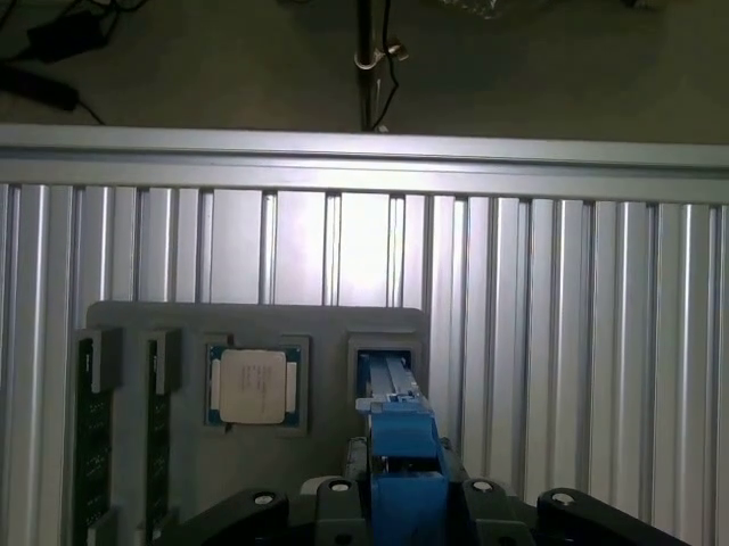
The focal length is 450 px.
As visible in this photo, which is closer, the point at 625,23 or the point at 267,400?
the point at 267,400

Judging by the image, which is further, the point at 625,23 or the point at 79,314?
the point at 625,23

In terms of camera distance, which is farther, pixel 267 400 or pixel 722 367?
pixel 722 367

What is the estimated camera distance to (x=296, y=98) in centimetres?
111.1

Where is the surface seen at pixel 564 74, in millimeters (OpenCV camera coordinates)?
(498, -507, 1103)

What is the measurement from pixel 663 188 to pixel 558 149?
0.072 metres

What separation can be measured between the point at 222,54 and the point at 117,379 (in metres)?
1.076

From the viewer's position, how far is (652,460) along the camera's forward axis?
0.277 meters

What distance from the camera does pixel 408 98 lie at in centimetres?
108.9

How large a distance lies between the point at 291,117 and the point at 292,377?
0.978m

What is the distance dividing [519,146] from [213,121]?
100.0 centimetres

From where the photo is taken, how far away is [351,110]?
1.110 m

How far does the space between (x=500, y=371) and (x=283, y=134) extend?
0.654ft

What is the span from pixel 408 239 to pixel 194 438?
177 millimetres

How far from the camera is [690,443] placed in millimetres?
277

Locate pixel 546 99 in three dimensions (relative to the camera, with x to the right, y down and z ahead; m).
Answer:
(0.450, -0.442, 1.097)

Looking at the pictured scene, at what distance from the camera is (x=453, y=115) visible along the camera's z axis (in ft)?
3.571

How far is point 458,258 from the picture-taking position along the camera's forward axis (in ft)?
0.916

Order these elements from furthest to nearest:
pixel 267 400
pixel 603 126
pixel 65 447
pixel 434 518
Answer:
pixel 603 126, pixel 65 447, pixel 267 400, pixel 434 518

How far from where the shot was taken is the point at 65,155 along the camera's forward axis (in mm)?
277

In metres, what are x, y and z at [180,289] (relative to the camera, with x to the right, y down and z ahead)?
(-0.113, 0.007, 0.276)

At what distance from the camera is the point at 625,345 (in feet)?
0.914

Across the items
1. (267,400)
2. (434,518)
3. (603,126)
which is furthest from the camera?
(603,126)
